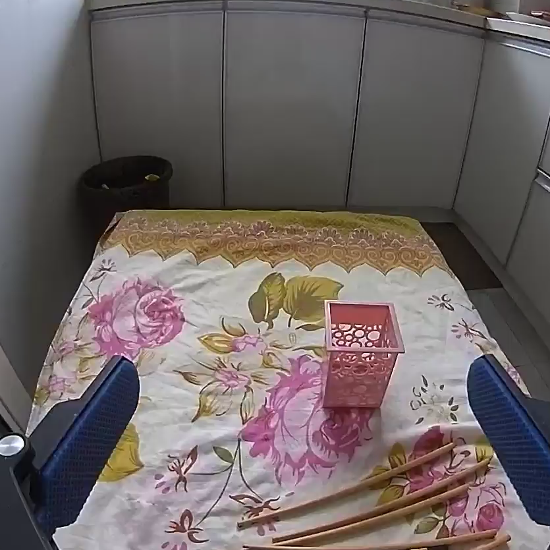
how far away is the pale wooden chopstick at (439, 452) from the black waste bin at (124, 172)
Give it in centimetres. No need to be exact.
108 centimetres

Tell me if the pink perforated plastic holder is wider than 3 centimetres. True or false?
True

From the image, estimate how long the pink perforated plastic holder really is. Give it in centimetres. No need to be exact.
12 centimetres

